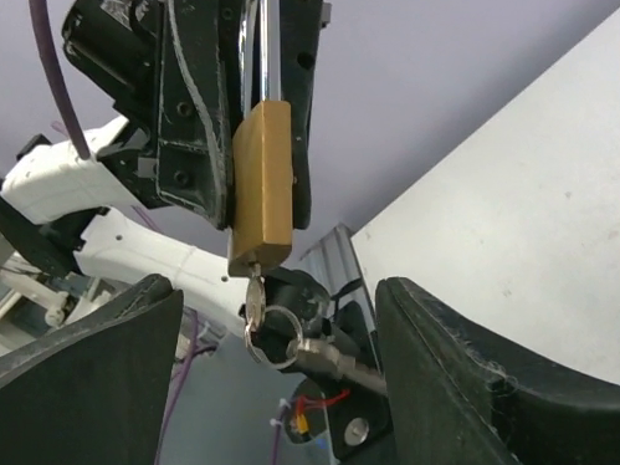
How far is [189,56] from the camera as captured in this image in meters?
0.210

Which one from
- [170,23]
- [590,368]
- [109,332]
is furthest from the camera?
[590,368]

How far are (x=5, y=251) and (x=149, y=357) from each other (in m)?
1.015

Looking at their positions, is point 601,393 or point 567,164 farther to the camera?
point 567,164

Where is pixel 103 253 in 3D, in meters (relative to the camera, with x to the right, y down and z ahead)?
(-0.210, 0.021, 0.541)

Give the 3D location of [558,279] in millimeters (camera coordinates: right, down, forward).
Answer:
(221, 41, 490)

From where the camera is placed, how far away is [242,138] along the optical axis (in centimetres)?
17.5

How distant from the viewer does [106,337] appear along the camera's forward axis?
96mm

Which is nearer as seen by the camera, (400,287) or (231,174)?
(400,287)

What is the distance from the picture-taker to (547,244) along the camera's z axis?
526 millimetres

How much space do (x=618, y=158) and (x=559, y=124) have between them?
111 millimetres

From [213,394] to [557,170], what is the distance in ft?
1.844

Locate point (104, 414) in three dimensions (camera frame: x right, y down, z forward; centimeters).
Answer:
(-3.2, 2.8, 8.3)

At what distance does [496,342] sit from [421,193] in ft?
2.183

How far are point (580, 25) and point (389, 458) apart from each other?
612 millimetres

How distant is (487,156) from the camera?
0.691m

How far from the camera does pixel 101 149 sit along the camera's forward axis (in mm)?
390

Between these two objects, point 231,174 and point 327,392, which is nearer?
point 231,174

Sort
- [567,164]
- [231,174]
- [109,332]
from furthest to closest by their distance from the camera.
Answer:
[567,164]
[231,174]
[109,332]

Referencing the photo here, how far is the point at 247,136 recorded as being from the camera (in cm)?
17.2

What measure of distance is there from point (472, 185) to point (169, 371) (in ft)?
1.984

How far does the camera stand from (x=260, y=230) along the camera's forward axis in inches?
6.07

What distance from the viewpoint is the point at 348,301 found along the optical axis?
0.701m
